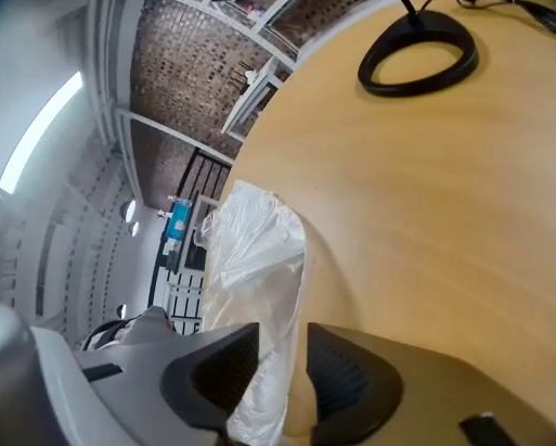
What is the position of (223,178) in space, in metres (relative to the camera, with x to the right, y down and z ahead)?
(-1.093, -0.909, 3.221)

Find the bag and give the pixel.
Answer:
[256,275]

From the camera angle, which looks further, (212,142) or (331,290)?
(212,142)

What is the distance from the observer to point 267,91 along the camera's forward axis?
1.24 m

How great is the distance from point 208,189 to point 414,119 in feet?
11.05

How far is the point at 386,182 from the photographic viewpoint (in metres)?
0.11

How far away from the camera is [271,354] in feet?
0.44

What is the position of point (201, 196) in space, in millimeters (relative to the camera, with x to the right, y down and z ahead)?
(-738, -259, 1504)

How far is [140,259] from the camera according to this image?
14.160ft

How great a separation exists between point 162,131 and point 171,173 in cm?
138.0

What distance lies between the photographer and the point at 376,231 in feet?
0.34

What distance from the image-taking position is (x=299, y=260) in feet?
0.44

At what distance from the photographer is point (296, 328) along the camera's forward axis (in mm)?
131

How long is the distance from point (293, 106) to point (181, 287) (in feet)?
8.76

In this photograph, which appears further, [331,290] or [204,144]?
[204,144]

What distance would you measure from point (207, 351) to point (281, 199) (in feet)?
0.59

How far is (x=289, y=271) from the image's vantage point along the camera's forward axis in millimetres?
138

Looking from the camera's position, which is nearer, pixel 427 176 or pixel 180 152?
pixel 427 176
